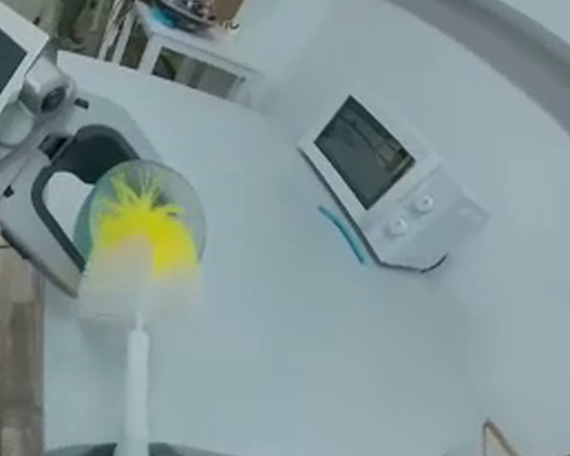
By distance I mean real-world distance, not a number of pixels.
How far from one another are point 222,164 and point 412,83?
95.1 centimetres

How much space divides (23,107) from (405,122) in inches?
32.65

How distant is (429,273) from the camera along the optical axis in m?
1.091

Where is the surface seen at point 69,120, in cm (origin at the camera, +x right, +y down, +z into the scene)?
(-12.6, -7.3, 17.6)

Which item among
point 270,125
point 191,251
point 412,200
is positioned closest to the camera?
point 191,251

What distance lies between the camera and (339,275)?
689mm

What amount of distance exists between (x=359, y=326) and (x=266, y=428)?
0.309 metres

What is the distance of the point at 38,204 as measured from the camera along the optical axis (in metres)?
0.155

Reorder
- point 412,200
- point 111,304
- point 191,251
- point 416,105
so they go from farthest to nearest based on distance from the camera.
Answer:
point 416,105 > point 412,200 > point 191,251 > point 111,304

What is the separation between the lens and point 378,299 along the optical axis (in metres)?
0.739

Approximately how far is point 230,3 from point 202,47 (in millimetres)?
1213

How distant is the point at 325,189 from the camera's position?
37.88 inches

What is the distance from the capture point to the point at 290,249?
0.636 m

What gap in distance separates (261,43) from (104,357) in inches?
71.24

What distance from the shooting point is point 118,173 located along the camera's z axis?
0.181m

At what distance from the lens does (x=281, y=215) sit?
2.301ft

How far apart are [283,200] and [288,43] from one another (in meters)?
1.369

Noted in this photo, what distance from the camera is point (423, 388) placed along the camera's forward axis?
0.647 metres

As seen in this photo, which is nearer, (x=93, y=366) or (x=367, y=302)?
(x=93, y=366)

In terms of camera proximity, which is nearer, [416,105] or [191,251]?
[191,251]

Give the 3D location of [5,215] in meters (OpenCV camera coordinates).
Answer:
(-0.146, -0.012, 0.138)

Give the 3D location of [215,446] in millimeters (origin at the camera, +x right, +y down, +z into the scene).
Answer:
(-54, 218, 295)

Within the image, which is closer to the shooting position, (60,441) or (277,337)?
(60,441)
